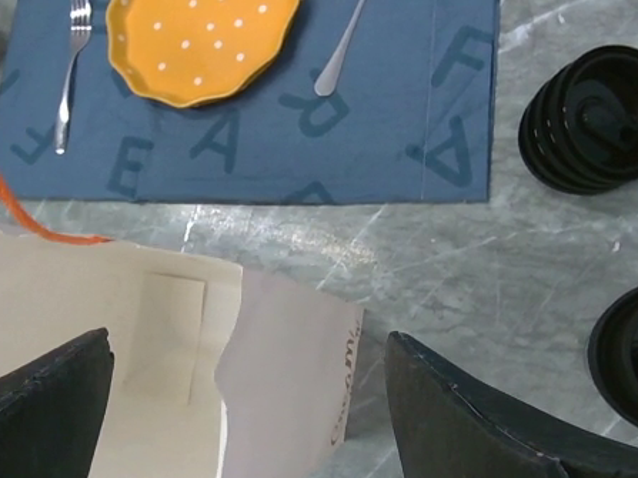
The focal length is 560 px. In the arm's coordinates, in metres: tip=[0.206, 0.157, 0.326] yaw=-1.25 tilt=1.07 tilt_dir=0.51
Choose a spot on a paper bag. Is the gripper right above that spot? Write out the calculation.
Paper bag: at (230, 375)
Spot straight below the gripper: (395, 362)
Error right in the image: about -0.025 m
Error up in the image: about -0.008 m
Image right, in the arm's axes = (cos(yaw), sin(yaw)) = (cos(-1.25), sin(-1.25)) = (0.315, -0.949)
Image up, in the arm's axes = (-sin(yaw), cos(yaw)) = (0.949, 0.315)
Move = error right * image right + error up * image up = -0.025 * (0.315, -0.949) + (-0.008) * (0.949, 0.315) = (-0.015, 0.021) m
Goal = tip + move = (0.206, 0.157) + (-0.015, 0.021) = (0.191, 0.178) m
Length of the move = sqrt((-0.015)^2 + 0.021^2) = 0.026 m
Lined up (within 0.02 m)? 0.026 >= 0.02, so no
